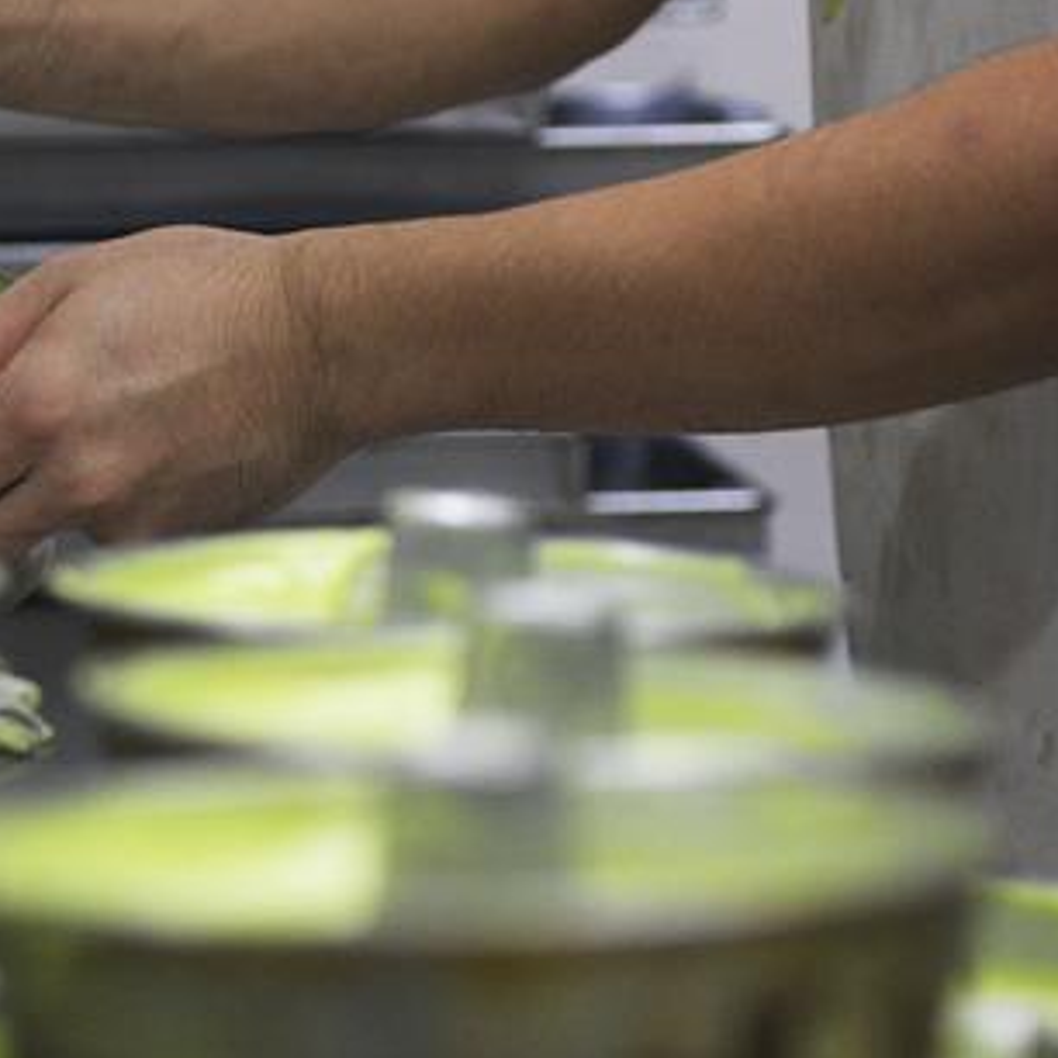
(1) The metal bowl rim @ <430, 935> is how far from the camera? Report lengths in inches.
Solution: 45.6 in
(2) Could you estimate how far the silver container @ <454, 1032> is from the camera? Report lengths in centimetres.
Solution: 116.1 cm
